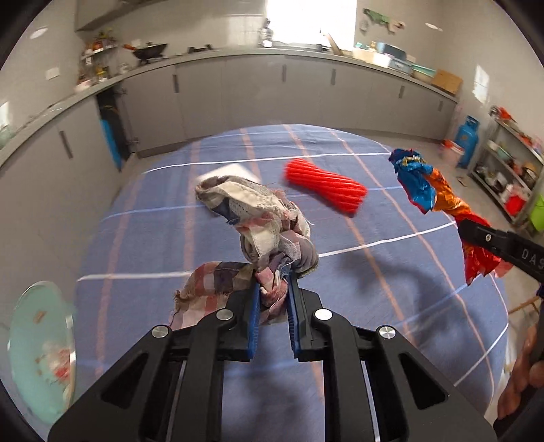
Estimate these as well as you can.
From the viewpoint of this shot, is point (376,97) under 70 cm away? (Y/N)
N

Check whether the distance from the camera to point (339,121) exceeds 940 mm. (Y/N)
Y

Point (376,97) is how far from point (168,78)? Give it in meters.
1.818 m

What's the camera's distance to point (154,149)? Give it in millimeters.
1491 mm

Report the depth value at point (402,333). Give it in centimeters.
14.3 cm

